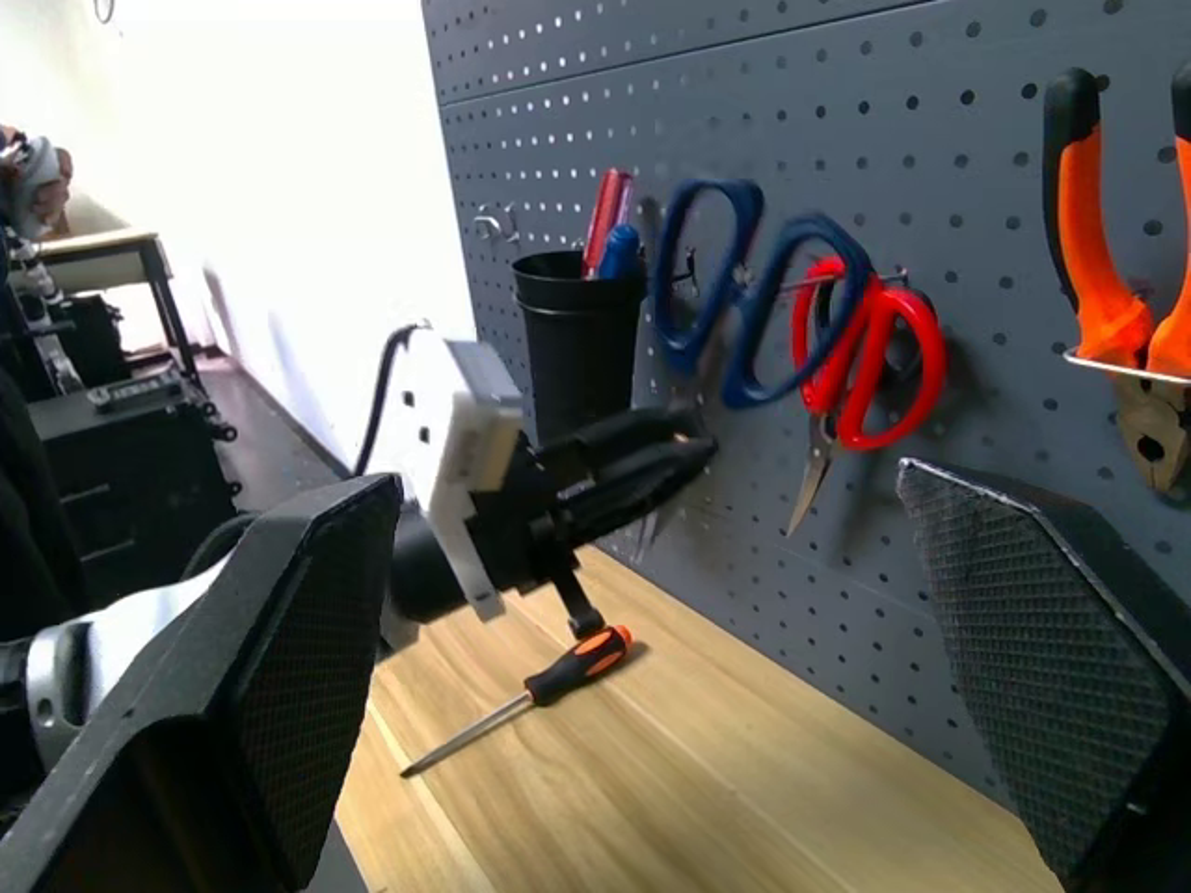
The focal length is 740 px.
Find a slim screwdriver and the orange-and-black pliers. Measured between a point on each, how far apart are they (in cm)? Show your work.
Slim screwdriver: pixel (605, 650), depth ≈ 53.2 cm
Orange-and-black pliers: pixel (1119, 335), depth ≈ 25.0 cm
Gap across the image ≈ 25.1 cm
Depth gap = 53.2 - 25.0 = 28.2 cm
Distance = √(gap across the image² + depth gap²) = √(25.1² + 28.2²) = 37.8 cm
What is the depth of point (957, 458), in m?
0.351
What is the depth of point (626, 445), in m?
0.322
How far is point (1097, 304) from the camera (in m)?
0.250
